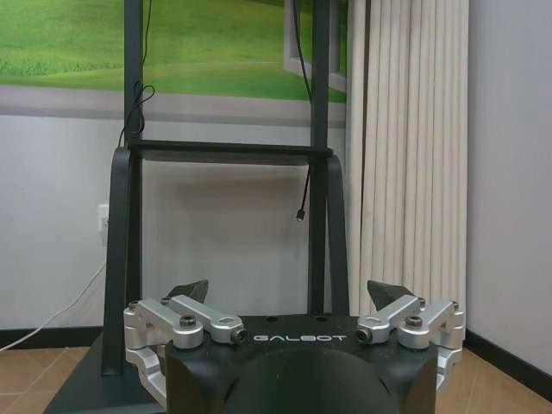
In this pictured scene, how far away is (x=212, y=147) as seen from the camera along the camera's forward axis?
77.6 centimetres

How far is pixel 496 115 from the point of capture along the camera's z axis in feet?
3.16

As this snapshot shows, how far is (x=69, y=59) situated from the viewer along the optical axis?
99.2cm

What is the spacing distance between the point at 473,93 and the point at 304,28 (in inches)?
22.36

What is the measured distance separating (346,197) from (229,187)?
1.201 ft

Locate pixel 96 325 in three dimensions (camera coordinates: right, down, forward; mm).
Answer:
(-551, 360, 1047)

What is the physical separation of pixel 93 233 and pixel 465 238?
3.761ft

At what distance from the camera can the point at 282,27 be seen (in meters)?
1.08

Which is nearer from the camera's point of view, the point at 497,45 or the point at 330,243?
the point at 330,243

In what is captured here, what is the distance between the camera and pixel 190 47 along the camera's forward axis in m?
1.04

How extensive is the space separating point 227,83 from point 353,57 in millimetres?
390

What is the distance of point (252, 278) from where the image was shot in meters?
1.11

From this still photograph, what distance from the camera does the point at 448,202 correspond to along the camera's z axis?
102.5cm

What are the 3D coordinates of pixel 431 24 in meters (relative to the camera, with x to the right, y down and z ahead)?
(0.474, -0.555, 0.998)

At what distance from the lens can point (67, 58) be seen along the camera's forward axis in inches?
39.05

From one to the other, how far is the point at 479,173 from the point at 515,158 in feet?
0.43

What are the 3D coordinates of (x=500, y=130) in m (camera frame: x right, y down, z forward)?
(0.648, -0.227, 0.951)

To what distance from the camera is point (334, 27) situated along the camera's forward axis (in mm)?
1098

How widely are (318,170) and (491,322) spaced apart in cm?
67.7

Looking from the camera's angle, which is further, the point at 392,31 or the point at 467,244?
the point at 467,244
